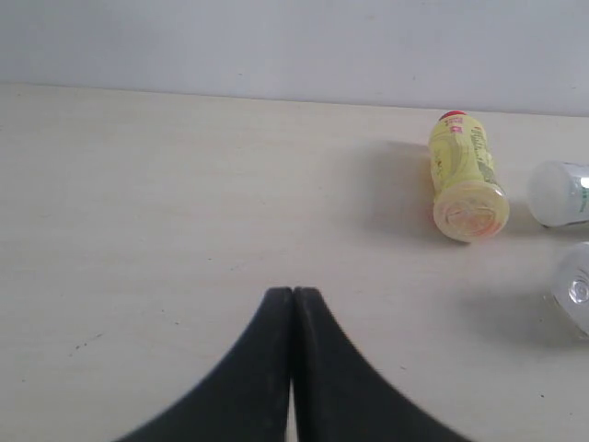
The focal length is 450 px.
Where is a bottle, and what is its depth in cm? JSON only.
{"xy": [471, 204], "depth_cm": 38.1}
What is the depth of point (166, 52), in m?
0.604
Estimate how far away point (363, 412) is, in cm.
6.5
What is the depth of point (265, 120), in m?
0.589
